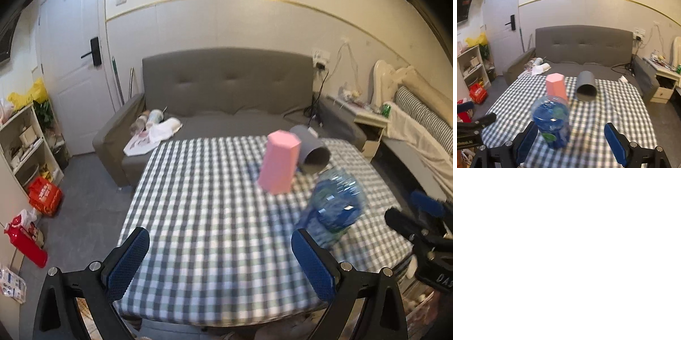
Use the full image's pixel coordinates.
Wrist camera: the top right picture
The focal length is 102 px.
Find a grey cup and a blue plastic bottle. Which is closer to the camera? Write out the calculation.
Grey cup: at (586, 88), depth: about 37.3 cm
Blue plastic bottle: at (551, 118), depth: about 15.6 cm
Comparison: 15.6 < 37.3
Answer: blue plastic bottle
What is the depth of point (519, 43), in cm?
121.7
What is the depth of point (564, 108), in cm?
17.2
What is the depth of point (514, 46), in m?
1.258
